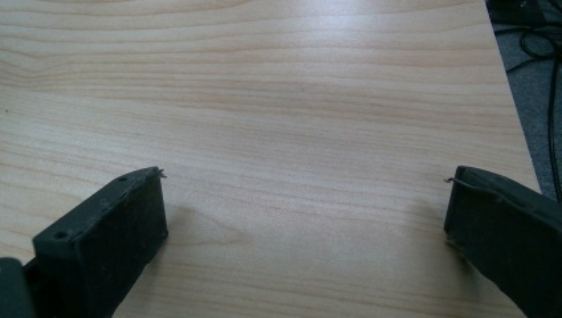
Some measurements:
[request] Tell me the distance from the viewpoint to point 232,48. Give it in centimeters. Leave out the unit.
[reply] 13.4
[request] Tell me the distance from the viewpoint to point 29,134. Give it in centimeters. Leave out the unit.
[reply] 11.3
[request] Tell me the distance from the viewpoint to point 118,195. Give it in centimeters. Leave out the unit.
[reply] 6.5
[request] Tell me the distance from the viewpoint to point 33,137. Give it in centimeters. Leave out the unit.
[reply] 11.2
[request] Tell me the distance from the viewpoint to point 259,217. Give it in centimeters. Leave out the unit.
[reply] 9.8
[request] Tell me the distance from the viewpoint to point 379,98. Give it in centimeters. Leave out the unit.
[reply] 12.0
